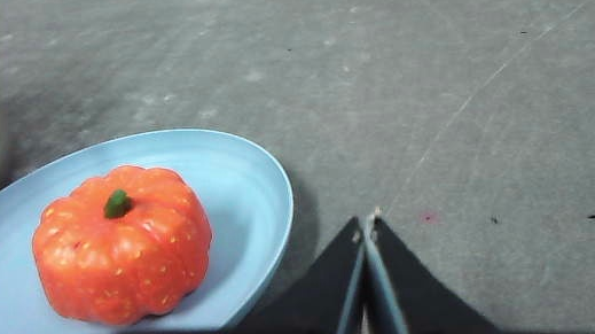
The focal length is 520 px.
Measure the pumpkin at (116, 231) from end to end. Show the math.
Physical size ≈ 7.6 cm
Opposite edges: (94, 177), (150, 314)
Size in the image = √((150 - 94)² + (314 - 177)²) = 148 px
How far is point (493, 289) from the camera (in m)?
0.255
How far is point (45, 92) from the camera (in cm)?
49.2
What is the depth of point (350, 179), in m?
0.337
